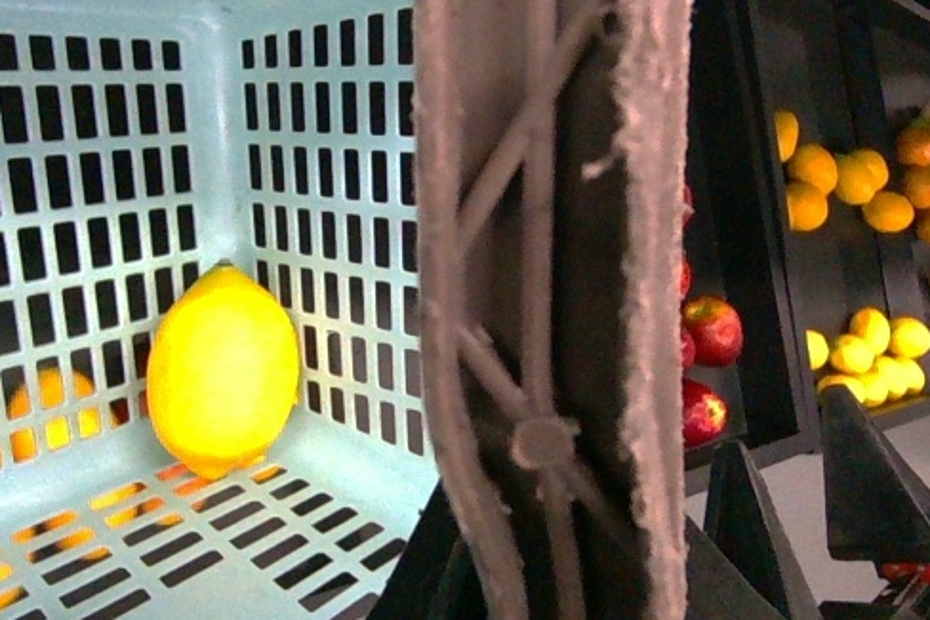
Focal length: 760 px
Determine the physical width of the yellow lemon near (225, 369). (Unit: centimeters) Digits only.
7.1

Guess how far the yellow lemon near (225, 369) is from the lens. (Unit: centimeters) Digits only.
32.1

